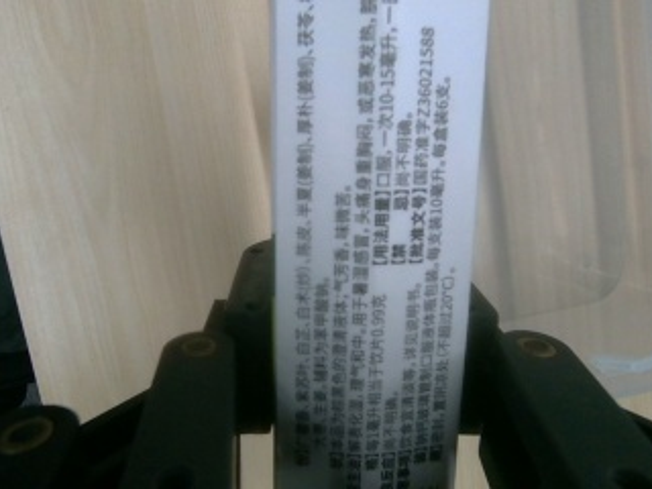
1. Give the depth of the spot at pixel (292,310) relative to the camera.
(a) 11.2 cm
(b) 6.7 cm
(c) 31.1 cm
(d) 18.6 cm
(b) 6.7 cm
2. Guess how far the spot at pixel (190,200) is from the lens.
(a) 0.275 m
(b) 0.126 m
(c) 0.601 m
(a) 0.275 m
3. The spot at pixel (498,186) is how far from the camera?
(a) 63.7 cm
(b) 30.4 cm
(b) 30.4 cm
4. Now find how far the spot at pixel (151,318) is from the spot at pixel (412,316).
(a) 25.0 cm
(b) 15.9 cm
(a) 25.0 cm
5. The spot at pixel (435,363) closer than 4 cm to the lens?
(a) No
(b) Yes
(a) No
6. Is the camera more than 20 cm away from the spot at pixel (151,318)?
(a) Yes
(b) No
(a) Yes
